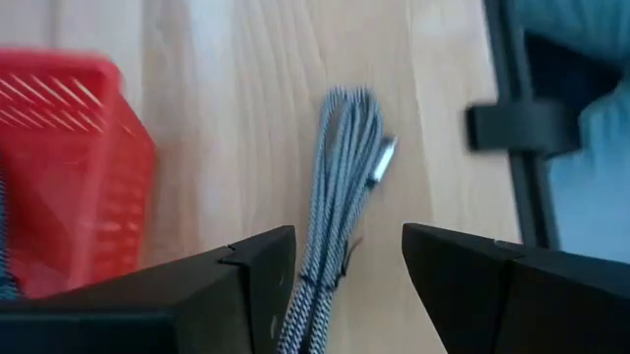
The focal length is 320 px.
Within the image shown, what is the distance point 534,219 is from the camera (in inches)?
6.12

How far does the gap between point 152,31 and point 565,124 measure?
21.2 centimetres

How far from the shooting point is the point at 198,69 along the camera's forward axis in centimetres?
15.6

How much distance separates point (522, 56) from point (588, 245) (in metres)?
0.306

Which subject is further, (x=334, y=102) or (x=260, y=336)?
(x=334, y=102)

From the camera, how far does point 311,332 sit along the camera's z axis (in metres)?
0.136

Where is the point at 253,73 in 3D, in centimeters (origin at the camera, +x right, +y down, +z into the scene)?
(-3.2, -5.3, 15.7)

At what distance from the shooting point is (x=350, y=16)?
6.46 inches

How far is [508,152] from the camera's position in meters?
0.157

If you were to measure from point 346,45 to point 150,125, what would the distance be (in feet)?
0.343

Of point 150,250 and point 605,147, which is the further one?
point 605,147

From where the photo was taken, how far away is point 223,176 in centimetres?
15.0

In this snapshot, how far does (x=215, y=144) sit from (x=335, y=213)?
6.6 centimetres

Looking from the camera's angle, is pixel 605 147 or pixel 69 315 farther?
pixel 605 147

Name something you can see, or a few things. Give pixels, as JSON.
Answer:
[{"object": "bundled grey braided cable", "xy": [335, 187]}]

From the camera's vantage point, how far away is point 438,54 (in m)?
0.164

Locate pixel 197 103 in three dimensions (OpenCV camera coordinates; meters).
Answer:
(-0.058, -0.037, 0.154)

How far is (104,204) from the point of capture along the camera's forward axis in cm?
10.5
